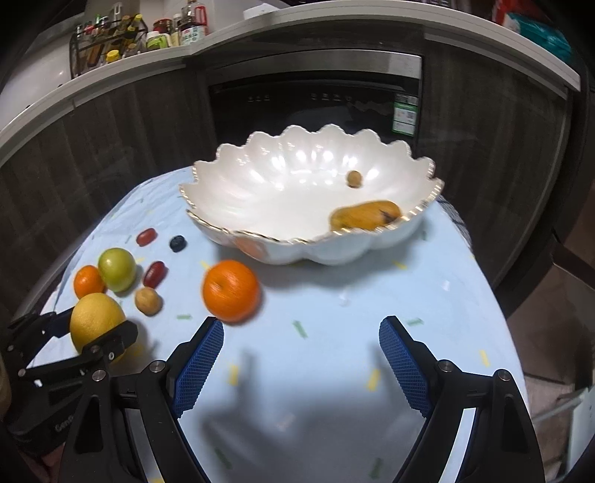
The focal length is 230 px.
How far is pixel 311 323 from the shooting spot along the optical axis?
0.557 feet

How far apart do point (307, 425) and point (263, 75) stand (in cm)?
63.6

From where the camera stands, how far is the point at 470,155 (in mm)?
324

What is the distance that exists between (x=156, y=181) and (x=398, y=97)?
50.8 centimetres

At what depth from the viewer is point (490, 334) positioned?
0.134 m

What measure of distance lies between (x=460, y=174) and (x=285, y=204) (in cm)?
36.9

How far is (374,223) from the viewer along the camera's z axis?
0.588ft

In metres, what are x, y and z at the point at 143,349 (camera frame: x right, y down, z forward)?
(-0.137, 0.081, 0.153)

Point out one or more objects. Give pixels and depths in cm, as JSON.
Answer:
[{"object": "orange", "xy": [230, 291], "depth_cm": 15.8}]

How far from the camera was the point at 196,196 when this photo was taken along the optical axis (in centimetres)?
22.0

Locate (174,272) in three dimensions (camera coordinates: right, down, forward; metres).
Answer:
(-0.135, 0.017, 0.217)

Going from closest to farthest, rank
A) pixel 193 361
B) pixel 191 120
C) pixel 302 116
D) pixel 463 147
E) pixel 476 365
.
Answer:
pixel 193 361, pixel 476 365, pixel 463 147, pixel 302 116, pixel 191 120

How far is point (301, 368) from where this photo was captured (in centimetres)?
14.5

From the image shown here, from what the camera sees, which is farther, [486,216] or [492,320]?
[486,216]

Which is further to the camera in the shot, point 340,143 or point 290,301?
point 340,143

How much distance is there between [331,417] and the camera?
0.118 metres

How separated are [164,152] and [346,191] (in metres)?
0.570

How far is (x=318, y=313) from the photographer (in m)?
0.176
